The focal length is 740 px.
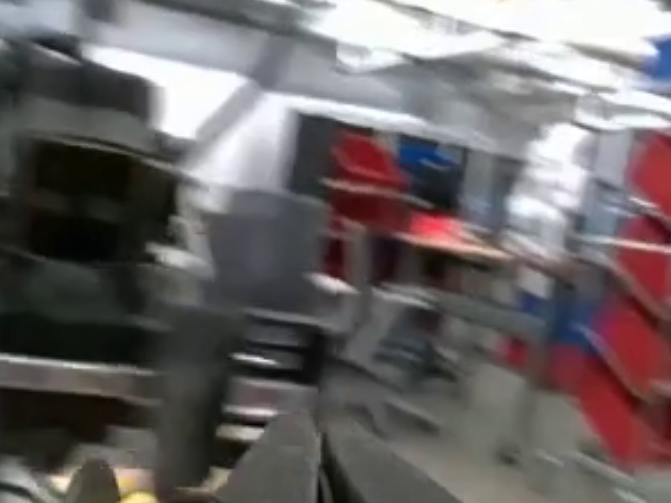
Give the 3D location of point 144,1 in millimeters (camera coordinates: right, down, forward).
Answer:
(-1211, -1565, 4653)

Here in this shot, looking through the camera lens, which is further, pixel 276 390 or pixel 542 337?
pixel 542 337

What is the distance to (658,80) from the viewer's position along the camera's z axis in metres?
3.03

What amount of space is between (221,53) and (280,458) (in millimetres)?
5048

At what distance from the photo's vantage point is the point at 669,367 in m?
2.90

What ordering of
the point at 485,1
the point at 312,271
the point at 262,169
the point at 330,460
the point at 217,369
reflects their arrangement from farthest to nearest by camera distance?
the point at 485,1 → the point at 262,169 → the point at 312,271 → the point at 217,369 → the point at 330,460

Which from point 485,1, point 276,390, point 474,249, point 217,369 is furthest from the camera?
point 485,1

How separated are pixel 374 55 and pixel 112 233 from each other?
497.1 cm

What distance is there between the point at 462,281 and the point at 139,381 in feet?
12.75

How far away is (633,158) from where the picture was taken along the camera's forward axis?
3158 mm

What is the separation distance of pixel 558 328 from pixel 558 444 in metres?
0.53

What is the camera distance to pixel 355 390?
152.98 inches

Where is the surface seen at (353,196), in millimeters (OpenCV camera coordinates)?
(91, -311, 4407)

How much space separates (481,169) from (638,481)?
2491 mm

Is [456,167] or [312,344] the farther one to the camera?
[456,167]

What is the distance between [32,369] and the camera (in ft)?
0.72

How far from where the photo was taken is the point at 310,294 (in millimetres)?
3160

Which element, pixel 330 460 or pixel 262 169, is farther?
pixel 262 169

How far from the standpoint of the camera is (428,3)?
488.3 cm

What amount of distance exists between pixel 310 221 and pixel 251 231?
0.29m

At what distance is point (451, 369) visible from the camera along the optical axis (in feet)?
14.41

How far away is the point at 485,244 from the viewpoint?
12.972ft

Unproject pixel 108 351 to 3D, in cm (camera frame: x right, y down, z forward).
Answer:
(-7.4, 3.2, 23.1)
